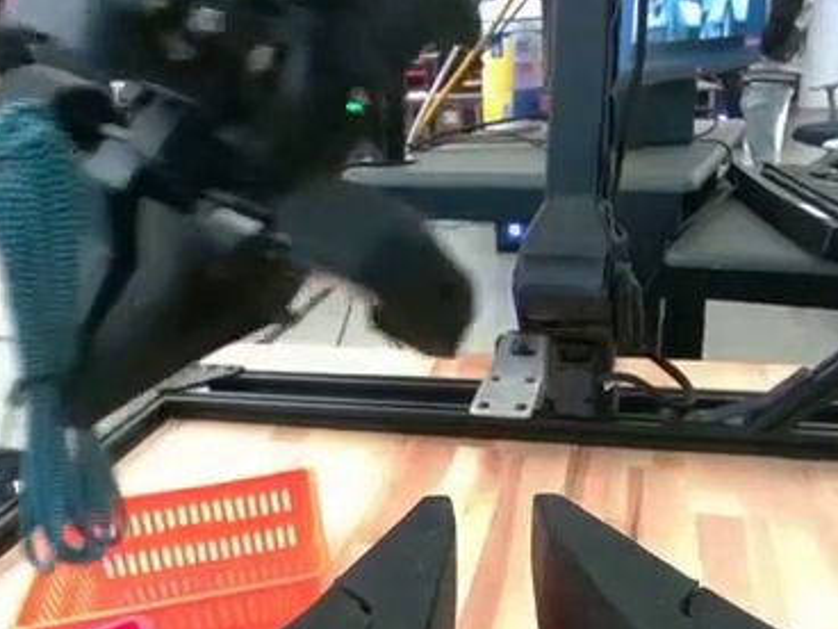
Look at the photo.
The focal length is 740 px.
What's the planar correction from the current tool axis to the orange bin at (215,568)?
14.1 centimeters left, 20.1 centimeters down
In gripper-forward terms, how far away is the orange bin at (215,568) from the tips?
29.4 centimeters
